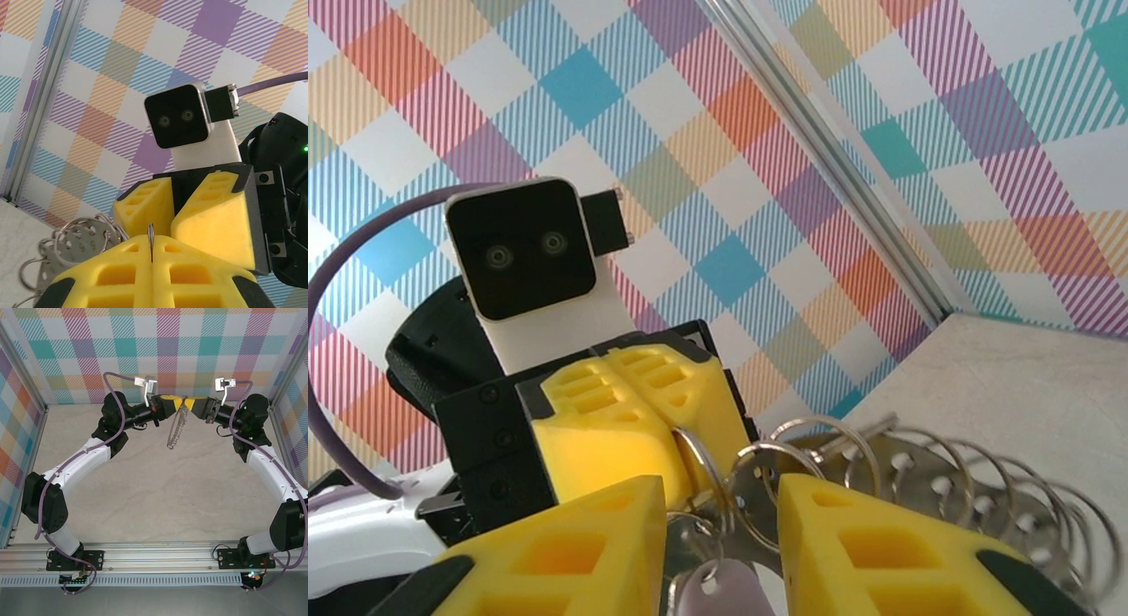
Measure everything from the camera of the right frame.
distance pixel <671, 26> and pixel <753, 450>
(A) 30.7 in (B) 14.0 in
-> (A)
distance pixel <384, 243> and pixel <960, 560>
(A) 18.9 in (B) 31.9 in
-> (B)
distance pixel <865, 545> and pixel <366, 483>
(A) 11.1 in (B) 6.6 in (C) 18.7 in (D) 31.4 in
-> (A)
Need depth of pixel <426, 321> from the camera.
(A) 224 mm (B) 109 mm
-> (A)
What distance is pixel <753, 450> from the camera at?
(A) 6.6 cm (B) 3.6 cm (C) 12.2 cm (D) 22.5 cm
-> (C)
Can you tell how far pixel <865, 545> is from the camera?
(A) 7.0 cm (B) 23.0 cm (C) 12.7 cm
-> (A)
